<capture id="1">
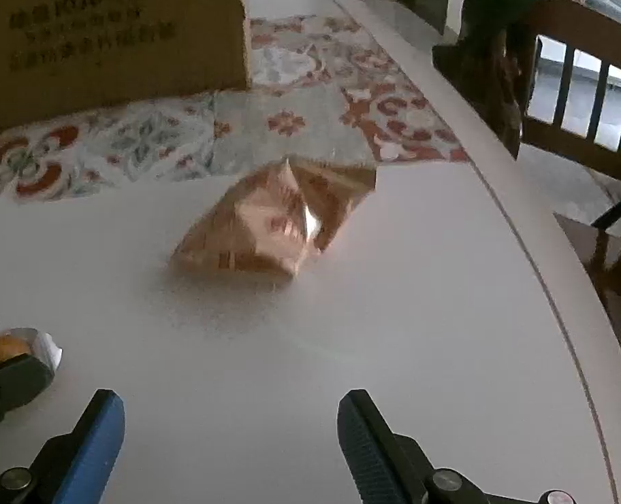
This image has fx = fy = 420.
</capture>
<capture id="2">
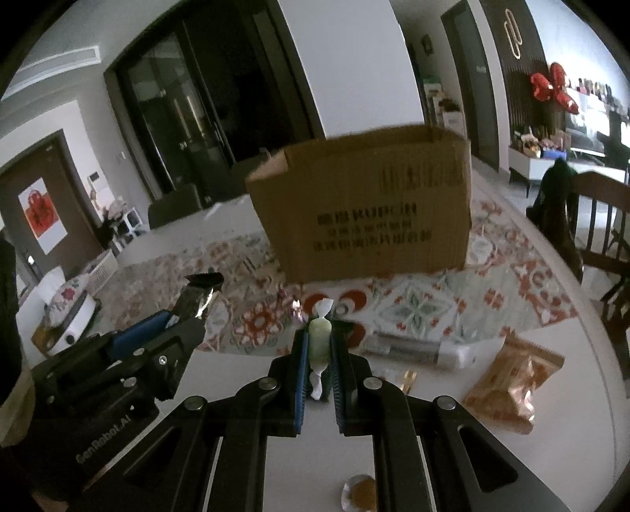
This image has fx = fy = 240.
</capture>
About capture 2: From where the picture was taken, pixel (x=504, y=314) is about 192 millimeters away.
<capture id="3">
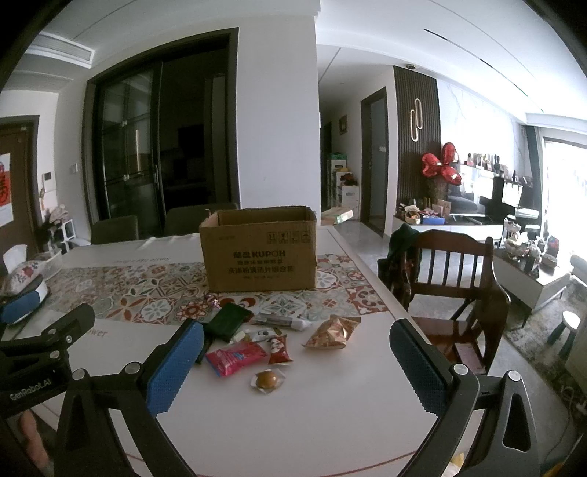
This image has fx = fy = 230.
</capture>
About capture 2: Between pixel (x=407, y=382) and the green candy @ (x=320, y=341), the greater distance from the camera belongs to pixel (x=407, y=382).
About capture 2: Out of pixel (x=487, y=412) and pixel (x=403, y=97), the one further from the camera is pixel (x=403, y=97).
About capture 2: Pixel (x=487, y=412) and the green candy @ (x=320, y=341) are 139 millimeters apart.
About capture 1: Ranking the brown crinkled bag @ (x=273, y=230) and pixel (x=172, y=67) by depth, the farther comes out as pixel (x=172, y=67).
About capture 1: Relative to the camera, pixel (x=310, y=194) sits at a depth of 165 millimeters.
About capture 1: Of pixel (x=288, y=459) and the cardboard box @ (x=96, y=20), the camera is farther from the cardboard box @ (x=96, y=20).
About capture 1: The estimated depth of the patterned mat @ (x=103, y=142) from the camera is 246 millimeters.
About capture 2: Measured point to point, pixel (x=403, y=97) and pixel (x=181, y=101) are 1510 millimeters apart.
